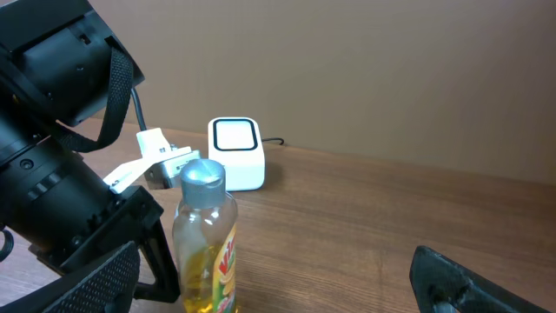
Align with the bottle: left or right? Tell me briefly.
Pretty sure it's left.

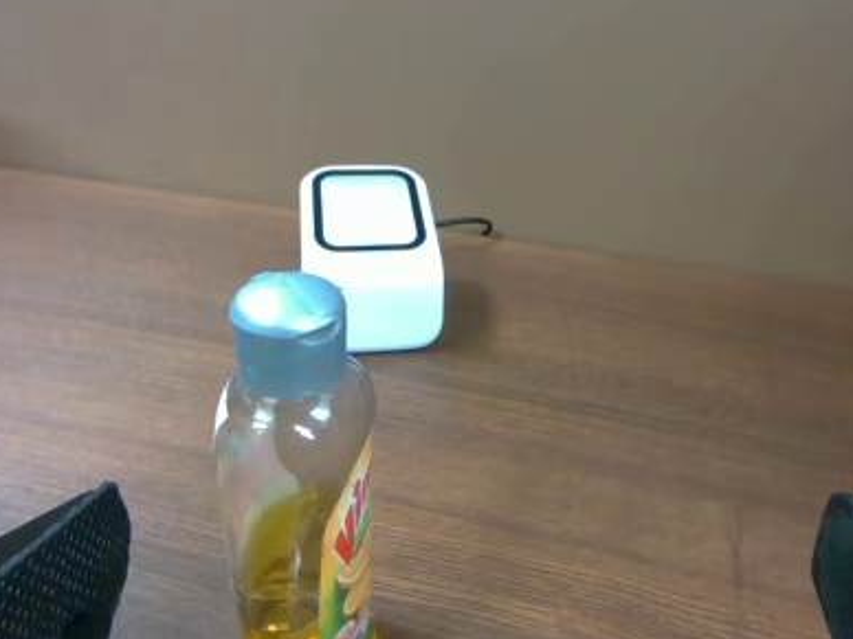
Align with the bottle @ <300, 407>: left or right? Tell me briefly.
Pretty sure it's left.

